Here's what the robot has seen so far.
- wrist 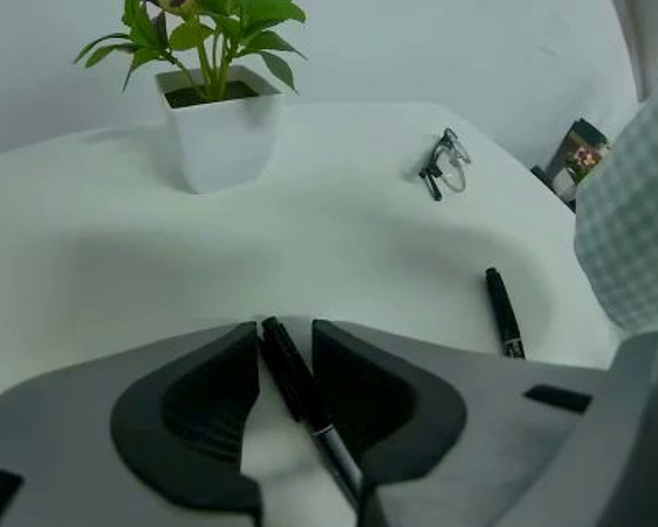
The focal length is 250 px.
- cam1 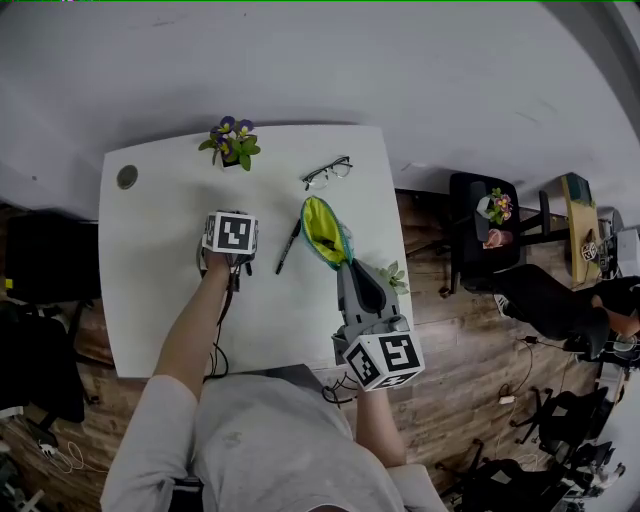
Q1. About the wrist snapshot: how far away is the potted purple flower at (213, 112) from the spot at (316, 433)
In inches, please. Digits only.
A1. 6.2

